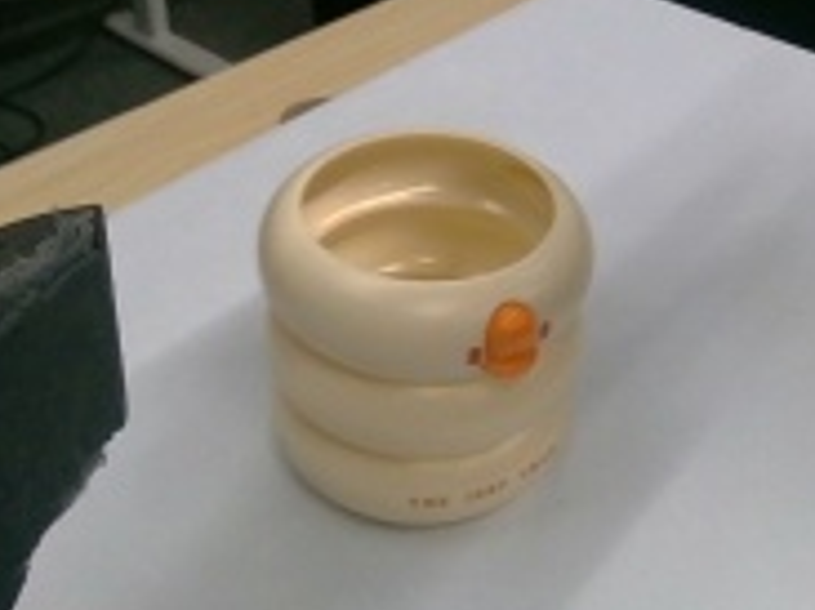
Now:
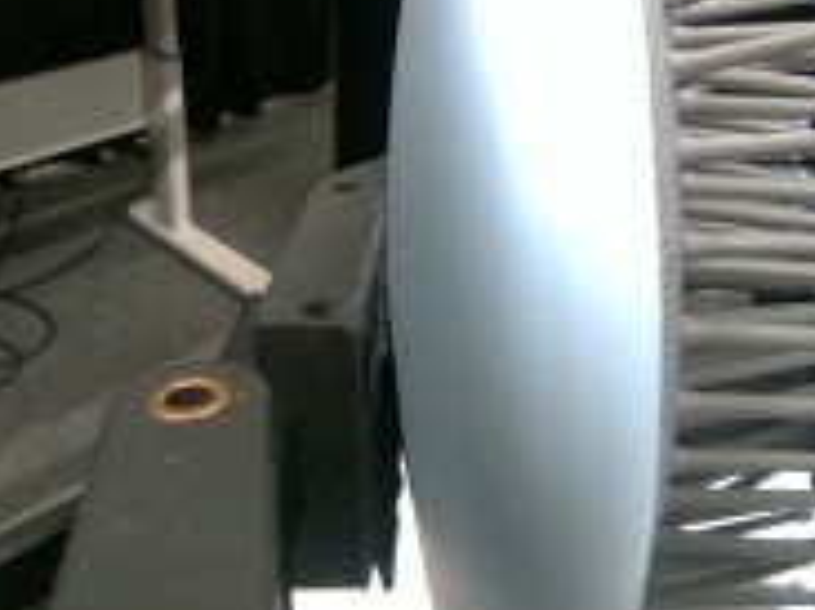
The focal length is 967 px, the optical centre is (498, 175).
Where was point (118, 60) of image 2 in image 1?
out of view
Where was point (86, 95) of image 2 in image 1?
out of view
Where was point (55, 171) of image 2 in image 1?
out of view
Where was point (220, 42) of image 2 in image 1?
out of view
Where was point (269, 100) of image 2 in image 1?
out of view
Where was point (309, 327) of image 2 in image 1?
on the gripper
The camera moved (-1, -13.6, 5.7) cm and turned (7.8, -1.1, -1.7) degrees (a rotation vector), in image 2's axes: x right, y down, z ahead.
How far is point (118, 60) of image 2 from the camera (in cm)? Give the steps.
In image 1: out of view, so can't triangulate
Depth: about 166.8 cm
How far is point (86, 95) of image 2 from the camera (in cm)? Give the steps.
In image 1: out of view, so can't triangulate
Depth: about 165.0 cm
